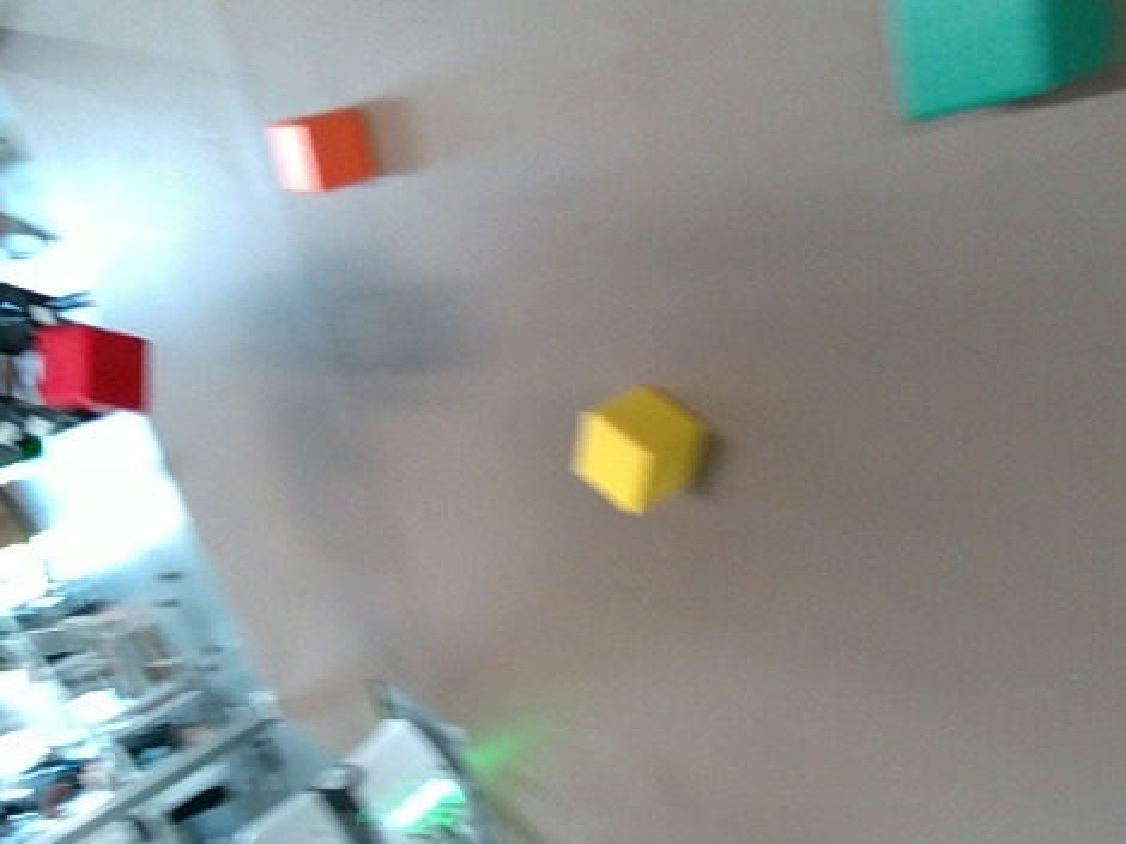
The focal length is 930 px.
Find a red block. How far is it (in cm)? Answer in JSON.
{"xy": [322, 152], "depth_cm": 66.3}
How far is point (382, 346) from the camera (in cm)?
79.6
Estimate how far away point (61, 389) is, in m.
0.573
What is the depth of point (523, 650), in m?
0.845
